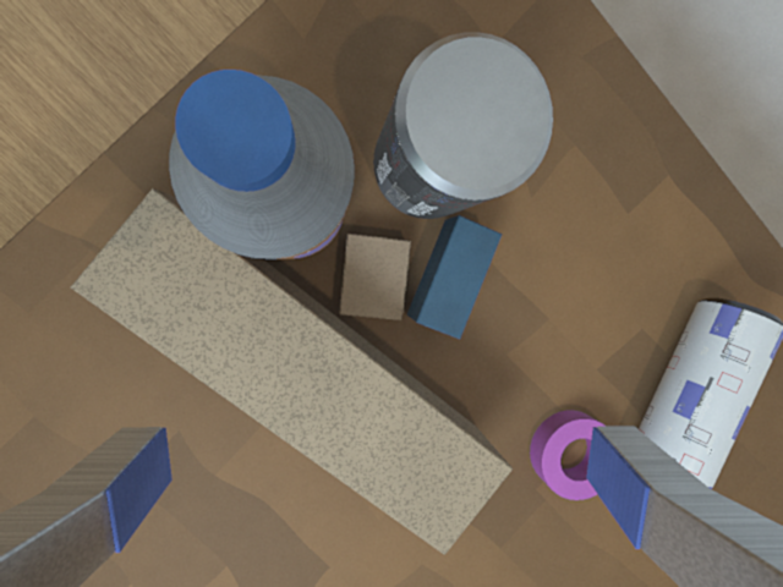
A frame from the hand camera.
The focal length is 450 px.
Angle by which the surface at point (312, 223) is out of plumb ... 31 degrees
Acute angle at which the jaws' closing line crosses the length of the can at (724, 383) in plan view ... 66 degrees
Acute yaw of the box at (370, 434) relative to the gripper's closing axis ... 39 degrees
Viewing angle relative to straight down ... 9 degrees
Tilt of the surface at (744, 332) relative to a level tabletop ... 32 degrees
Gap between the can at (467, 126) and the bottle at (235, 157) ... 2.4 cm
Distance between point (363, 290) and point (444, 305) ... 5.2 cm
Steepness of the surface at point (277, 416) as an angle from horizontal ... 0 degrees
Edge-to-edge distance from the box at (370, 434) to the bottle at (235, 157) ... 0.4 cm
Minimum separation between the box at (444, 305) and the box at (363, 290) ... 0.6 cm
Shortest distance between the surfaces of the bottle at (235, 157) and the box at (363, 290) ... 0.6 cm
